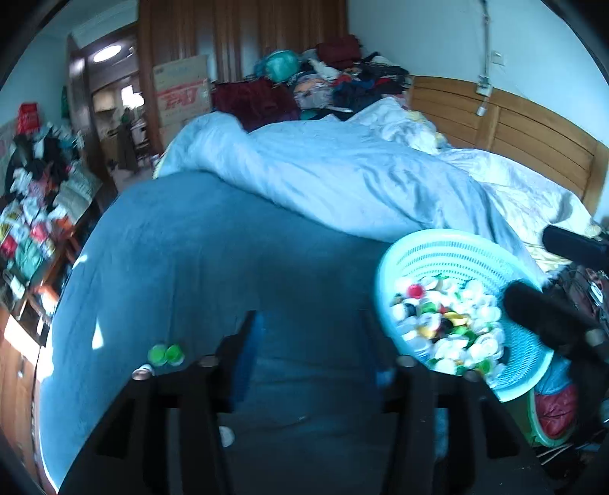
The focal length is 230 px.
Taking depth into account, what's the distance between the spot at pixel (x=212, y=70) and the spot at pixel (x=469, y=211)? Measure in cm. Roughly 204.3 cm
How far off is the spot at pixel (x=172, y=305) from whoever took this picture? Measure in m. Roughly 0.417 m
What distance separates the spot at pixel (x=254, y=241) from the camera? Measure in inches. Roughly 22.7 in
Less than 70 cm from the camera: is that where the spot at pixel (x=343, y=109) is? No
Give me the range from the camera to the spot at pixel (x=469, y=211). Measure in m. Roughly 0.509 m
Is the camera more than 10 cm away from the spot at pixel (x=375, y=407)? Yes
